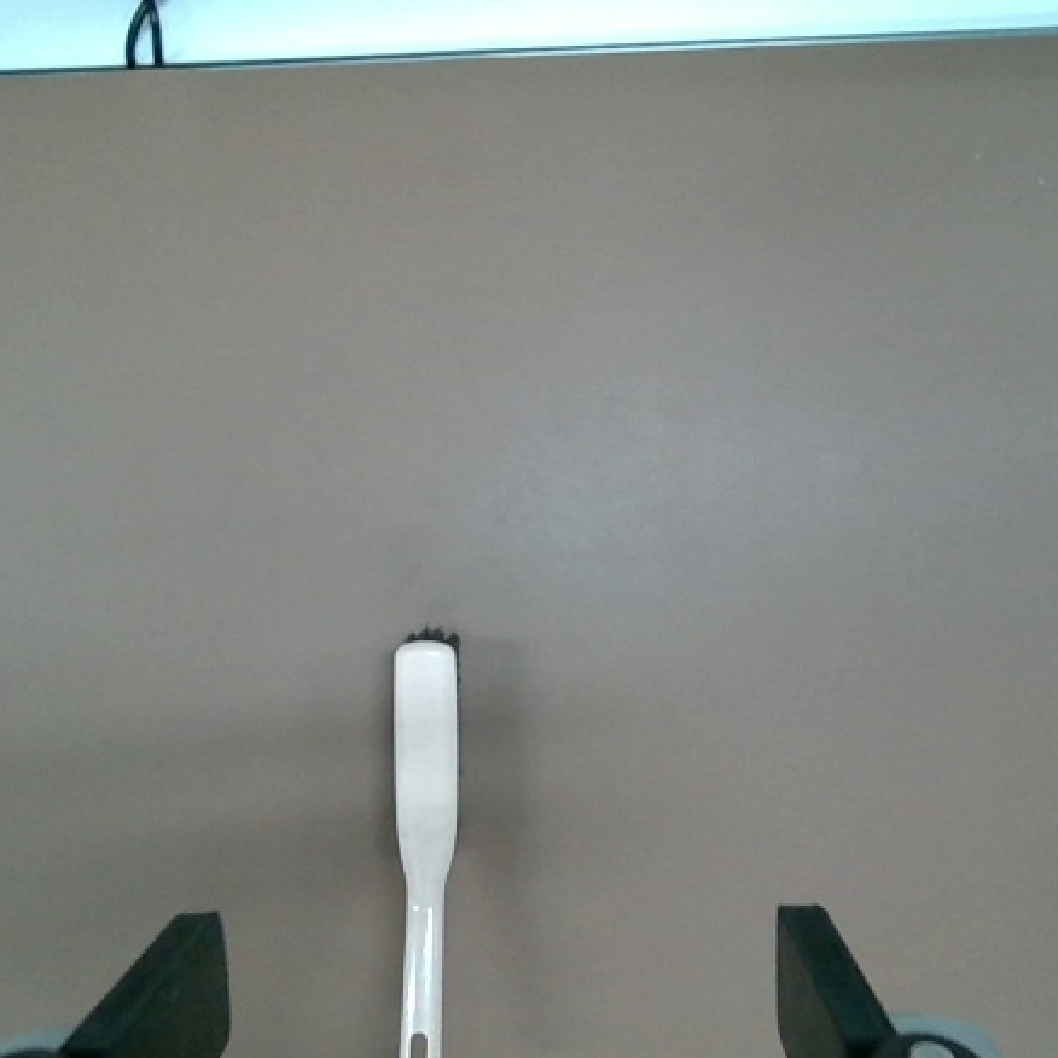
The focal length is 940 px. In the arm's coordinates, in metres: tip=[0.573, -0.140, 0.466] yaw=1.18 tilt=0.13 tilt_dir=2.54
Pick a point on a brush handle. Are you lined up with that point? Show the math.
Brush handle: at (426, 907)
Spot straight below the gripper: (523, 679)
Gap right in the image ~ -0.061 m
Gap up in the image ~ -0.138 m
Image right, in the arm's axes = (cos(yaw), sin(yaw)) = (cos(1.18), sin(1.18)) = (0.381, 0.925)
Image up, in the arm's axes = (-sin(yaw), cos(yaw)) = (-0.925, 0.381)
Move = gap right * image right + gap up * image up = -0.061 * (0.381, 0.925) + (-0.138) * (-0.925, 0.381) = (0.104, -0.109) m
New position = tip + move = (0.573, -0.140) + (0.104, -0.109) = (0.677, -0.249) m
Length of the move = sqrt(0.104**2 + (-0.109)**2) = 0.151 m
Lined up (within 0.02 m)? 0.151 >= 0.02, so no
